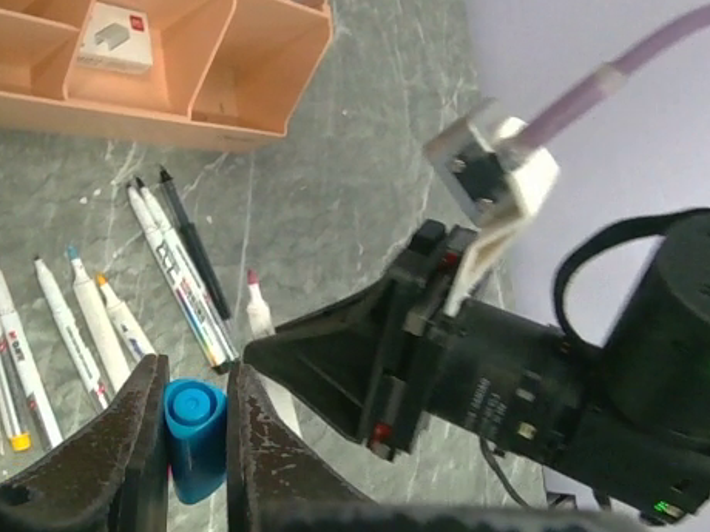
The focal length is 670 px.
Distance from camera: which is greater, the spot at (682,338) or the spot at (270,478)? Answer in a sentence. As for the spot at (682,338) and the spot at (270,478), the farther away is the spot at (682,338).
From the camera, how far is the spot at (466,147) (mm)? Answer in a sentence. The camera depth at the spot at (466,147) is 256 millimetres.
Could you estimate how far the spot at (459,56) is from the camera (mm)? Answer in a sentence. The image puts the spot at (459,56) at a depth of 758 millimetres.
For this image, determine the depth of the spot at (682,298). (in mm) Answer in a sentence. The distance between the camera and the spot at (682,298) comes out to 219 millimetres.
